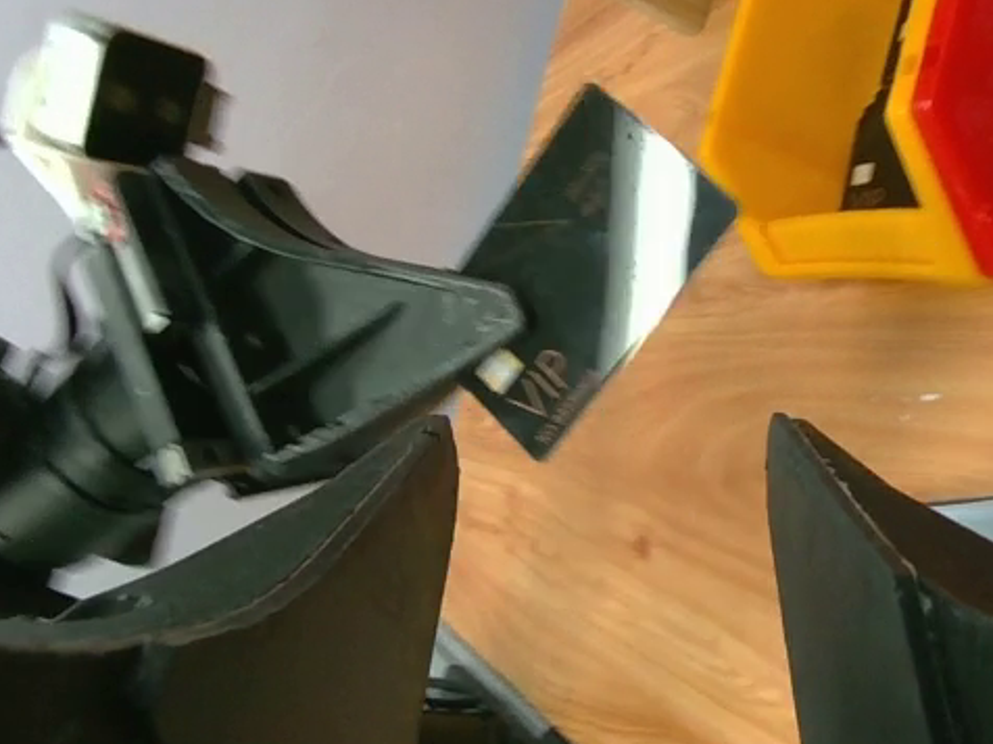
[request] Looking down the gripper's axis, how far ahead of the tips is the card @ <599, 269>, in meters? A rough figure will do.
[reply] 0.07
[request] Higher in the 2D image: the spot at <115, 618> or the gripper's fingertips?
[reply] The gripper's fingertips
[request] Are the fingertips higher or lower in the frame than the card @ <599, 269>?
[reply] Lower
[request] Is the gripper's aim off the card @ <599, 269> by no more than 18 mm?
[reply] No
